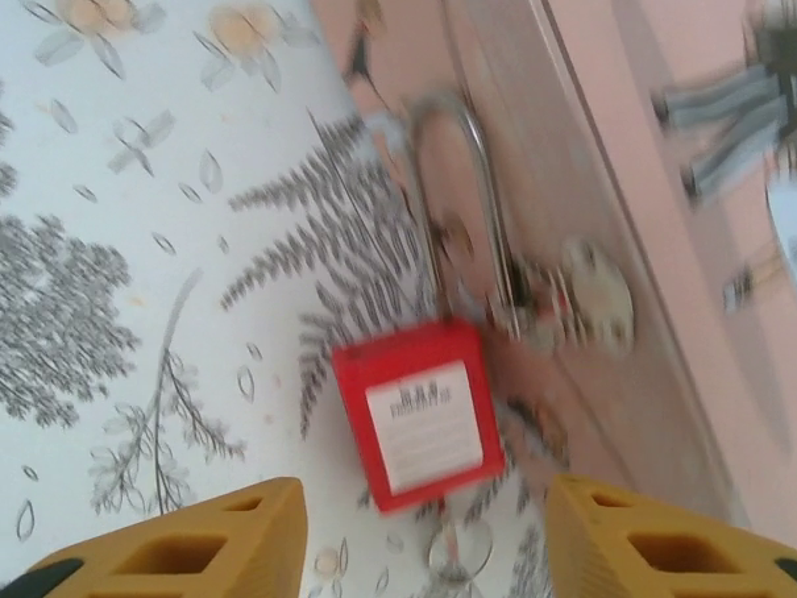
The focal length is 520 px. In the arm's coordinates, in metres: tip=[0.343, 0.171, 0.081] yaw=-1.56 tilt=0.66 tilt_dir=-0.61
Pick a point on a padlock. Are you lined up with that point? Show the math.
Padlock: pixel (418, 428)
Spot straight below the gripper: (352, 455)
Gap right in the picture ≈ 0.016 m
Gap up in the picture ≈ 0.007 m
Picture right, in the arm's axes = (cos(yaw), sin(yaw)) = (cos(-1.56), sin(-1.56)) = (0.011, -1.000)
Picture up, in the arm's axes = (-sin(yaw), cos(yaw)) = (1.000, 0.011)
Move = gap right × picture right + gap up × picture up = 0.016 × (0.011, -1.000) + 0.007 × (1.000, 0.011) = (0.007, -0.016) m
New position = tip + move = (0.343, 0.171) + (0.007, -0.016) = (0.350, 0.155) m
Distance to move = √(0.007² + (-0.016)²) = 0.017 m
Lined up (within 0.02 m)? 0.017 < 0.02, so yes
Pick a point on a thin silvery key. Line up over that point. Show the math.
Thin silvery key: pixel (459, 547)
Spot straight below the gripper: (352, 455)
Gap right in the picture ≈ 0.043 m
Gap up in the picture ≈ -0.038 m
Picture right, in the arm's axes = (cos(yaw), sin(yaw)) = (cos(-1.56), sin(-1.56)) = (0.011, -1.000)
Picture up, in the arm's axes = (-sin(yaw), cos(yaw)) = (1.000, 0.011)
Move = gap right × picture right + gap up × picture up = 0.043 × (0.011, -1.000) + (-0.038) × (1.000, 0.011) = (-0.038, -0.043) m
New position = tip + move = (0.343, 0.171) + (-0.038, -0.043) = (0.305, 0.128) m
Distance to move = √((-0.038)² + (-0.043)²) = 0.057 m
Lined up before the move (within 0.02 m)? 0.057 ≥ 0.02, so no
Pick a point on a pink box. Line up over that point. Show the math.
Pink box: pixel (632, 237)
Spot straight below the gripper: (352, 455)
Gap right in the picture ≈ 0.032 m
Gap up in the picture ≈ 0.048 m
Picture right, in the arm's axes = (cos(yaw), sin(yaw)) = (cos(-1.56), sin(-1.56)) = (0.011, -1.000)
Picture up, in the arm's axes = (-sin(yaw), cos(yaw)) = (1.000, 0.011)
Move = gap right × picture right + gap up × picture up = 0.032 × (0.011, -1.000) + 0.048 × (1.000, 0.011) = (0.048, -0.031) m
New position = tip + move = (0.343, 0.171) + (0.048, -0.031) = (0.391, 0.140) m
Distance to move = √(0.048² + (-0.031)²) = 0.057 m
Lined up before the move (within 0.02 m)? 0.057 ≥ 0.02, so no
